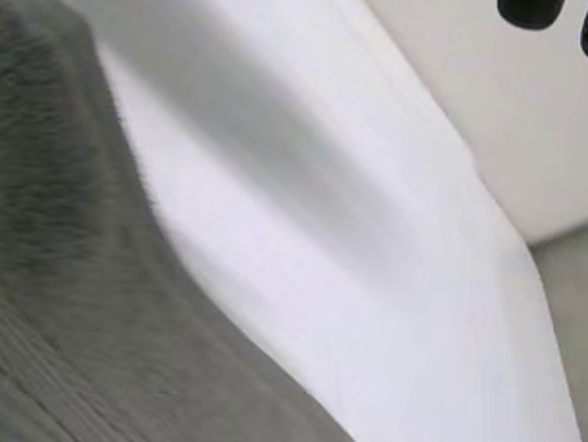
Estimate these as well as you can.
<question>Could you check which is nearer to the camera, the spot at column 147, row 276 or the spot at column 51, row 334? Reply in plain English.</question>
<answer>The nearer one is the spot at column 51, row 334.</answer>
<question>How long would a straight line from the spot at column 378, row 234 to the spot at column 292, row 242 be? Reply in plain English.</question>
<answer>About 11.4 centimeters apart.</answer>
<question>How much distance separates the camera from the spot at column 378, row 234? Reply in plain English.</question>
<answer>I'd say 45.3 centimeters.</answer>
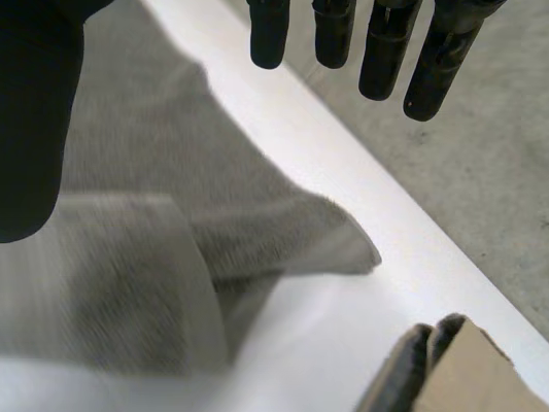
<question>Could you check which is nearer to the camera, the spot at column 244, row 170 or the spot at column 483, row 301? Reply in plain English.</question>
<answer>The nearer one is the spot at column 244, row 170.</answer>
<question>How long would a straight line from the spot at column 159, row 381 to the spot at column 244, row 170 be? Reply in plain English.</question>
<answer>About 22.8 centimeters apart.</answer>
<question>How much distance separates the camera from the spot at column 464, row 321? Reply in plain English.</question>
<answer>I'd say 29.3 centimeters.</answer>
